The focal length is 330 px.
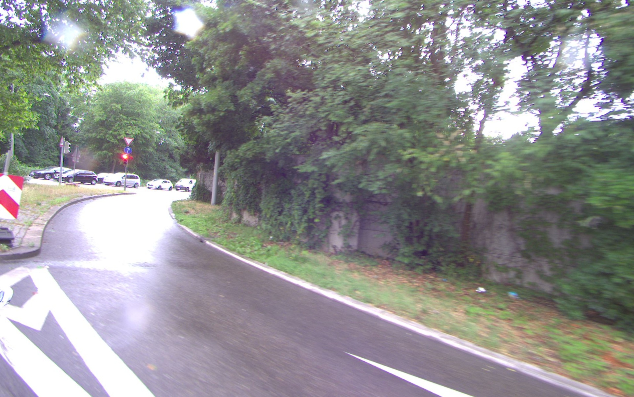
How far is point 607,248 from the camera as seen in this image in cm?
513

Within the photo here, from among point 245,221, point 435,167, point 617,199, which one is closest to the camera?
point 617,199

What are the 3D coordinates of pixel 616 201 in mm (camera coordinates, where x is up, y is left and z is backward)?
(78, -3881, -4234)

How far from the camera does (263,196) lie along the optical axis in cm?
1170

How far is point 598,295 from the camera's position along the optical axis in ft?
17.6

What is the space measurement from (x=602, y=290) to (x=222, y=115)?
29.7 ft

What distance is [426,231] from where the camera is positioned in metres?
8.29

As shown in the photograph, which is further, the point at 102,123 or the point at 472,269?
the point at 102,123

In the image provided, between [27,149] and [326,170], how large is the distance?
192 ft

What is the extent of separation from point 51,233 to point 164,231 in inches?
157

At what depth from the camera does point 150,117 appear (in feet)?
191

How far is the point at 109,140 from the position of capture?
173 feet

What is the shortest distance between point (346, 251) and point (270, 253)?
2.30 metres

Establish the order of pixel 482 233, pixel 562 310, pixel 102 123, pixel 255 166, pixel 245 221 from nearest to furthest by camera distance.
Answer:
pixel 562 310 → pixel 482 233 → pixel 255 166 → pixel 245 221 → pixel 102 123

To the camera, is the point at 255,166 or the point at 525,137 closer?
the point at 525,137

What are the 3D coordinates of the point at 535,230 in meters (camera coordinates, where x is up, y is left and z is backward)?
(-0.54, -5.21, -7.83)

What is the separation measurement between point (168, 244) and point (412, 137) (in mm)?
7244

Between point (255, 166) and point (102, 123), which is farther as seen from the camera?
point (102, 123)

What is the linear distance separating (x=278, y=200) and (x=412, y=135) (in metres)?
6.06

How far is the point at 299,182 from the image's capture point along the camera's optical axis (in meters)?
10.8

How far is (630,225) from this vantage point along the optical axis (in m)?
4.28

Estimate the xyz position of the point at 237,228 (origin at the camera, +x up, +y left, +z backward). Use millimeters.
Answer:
(-796, 3182, -12783)

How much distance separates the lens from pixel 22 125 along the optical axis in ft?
62.0
